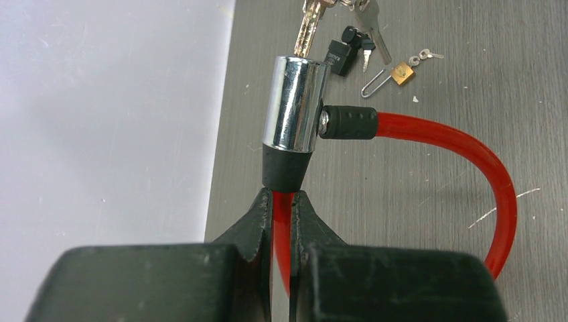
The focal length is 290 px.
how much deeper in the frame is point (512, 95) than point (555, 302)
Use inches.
2.1 inches
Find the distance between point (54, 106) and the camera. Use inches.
21.9 inches
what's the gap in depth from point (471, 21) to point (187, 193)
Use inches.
13.9 inches
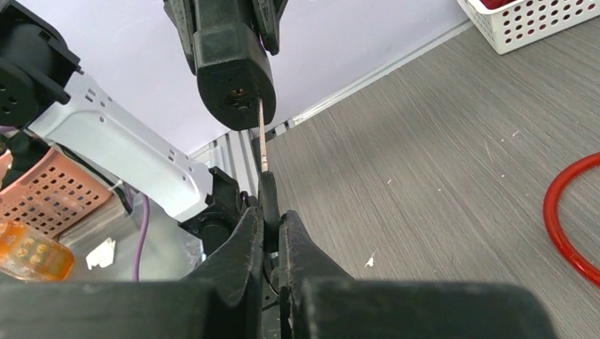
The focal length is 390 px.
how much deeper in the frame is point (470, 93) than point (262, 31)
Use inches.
16.3 inches
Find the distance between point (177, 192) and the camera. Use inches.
17.2 inches
